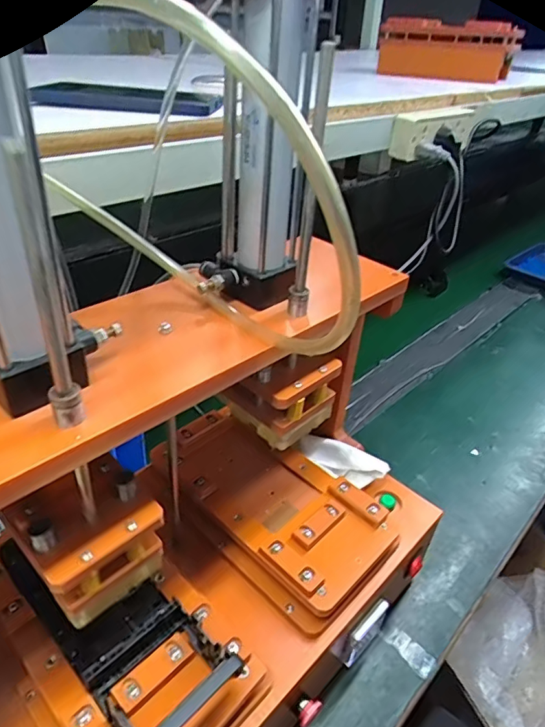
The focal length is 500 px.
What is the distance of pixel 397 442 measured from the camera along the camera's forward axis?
0.792m

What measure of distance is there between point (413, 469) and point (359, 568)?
0.354 m

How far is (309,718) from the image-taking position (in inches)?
16.17

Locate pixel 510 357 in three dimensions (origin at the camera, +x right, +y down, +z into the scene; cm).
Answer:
(49.5, -1.3, 104.9)

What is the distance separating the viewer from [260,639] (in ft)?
1.401

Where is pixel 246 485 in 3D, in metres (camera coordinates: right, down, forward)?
(-0.026, 0.123, 0.508)

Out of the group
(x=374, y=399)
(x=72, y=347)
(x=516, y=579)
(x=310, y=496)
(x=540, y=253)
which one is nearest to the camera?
(x=72, y=347)

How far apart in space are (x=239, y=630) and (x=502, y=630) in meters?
0.808

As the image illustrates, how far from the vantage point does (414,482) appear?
29.92 inches

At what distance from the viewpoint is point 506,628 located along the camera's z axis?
1.002 metres

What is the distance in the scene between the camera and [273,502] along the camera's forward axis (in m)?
0.491

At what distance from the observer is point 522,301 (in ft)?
4.214

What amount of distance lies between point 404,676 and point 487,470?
361mm

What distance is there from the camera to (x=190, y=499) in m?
0.488

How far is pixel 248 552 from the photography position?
0.449 metres

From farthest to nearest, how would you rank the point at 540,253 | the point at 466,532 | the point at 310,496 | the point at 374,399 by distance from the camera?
the point at 540,253 > the point at 374,399 > the point at 466,532 > the point at 310,496

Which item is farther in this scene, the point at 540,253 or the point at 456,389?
the point at 540,253

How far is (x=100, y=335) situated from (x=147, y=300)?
85 mm

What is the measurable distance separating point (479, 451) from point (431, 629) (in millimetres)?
331

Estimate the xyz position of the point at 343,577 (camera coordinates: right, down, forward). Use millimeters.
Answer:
(60, 181, 427)

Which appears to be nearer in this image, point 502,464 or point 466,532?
point 466,532

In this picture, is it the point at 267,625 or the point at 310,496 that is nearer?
the point at 267,625

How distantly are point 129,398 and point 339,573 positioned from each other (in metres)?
0.253
